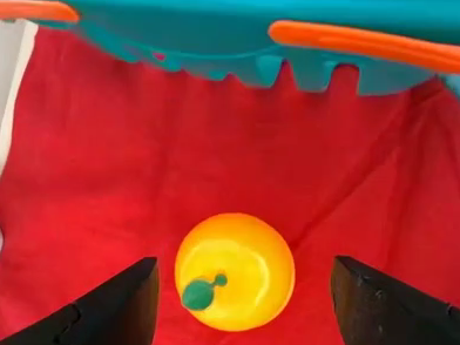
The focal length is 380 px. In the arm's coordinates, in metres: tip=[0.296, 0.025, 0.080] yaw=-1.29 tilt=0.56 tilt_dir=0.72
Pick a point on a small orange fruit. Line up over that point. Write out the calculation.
Small orange fruit: at (234, 272)
Going straight down, the gripper lands at: (256, 276)
Offset right in the picture ≈ -0.008 m
Offset up in the picture ≈ 0.001 m
Picture right, in the arm's axes = (cos(yaw), sin(yaw)) = (cos(-1.29), sin(-1.29)) = (0.277, -0.961)
Picture up, in the arm's axes = (-sin(yaw), cos(yaw)) = (0.961, 0.277)
Move = offset right × picture right + offset up × picture up = -0.008 × (0.277, -0.961) + 0.001 × (0.961, 0.277) = (-0.001, 0.008) m
Target = tip + move = (0.296, 0.025) + (-0.001, 0.008) = (0.295, 0.033) m
Distance to move = √((-0.001)² + 0.008²) = 0.008 m
Lined up already (within 0.02 m)? 0.008 < 0.02, so yes
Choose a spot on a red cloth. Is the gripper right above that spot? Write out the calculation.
Red cloth: at (117, 149)
Going straight down, the gripper lands at: (256, 276)
Offset right in the picture ≈ -0.082 m
Offset up in the picture ≈ 0.072 m
Picture right, in the arm's axes = (cos(yaw), sin(yaw)) = (cos(-1.29), sin(-1.29)) = (0.277, -0.961)
Picture up, in the arm's axes = (-sin(yaw), cos(yaw)) = (0.961, 0.277)
Move = offset right × picture right + offset up × picture up = -0.082 × (0.277, -0.961) + 0.072 × (0.961, 0.277) = (0.046, 0.099) m
Target = tip + move = (0.296, 0.025) + (0.046, 0.099) = (0.342, 0.124) m
Distance to move = √(0.046² + 0.099²) = 0.109 m
Lined up (within 0.02 m)? 0.109 ≥ 0.02, so no
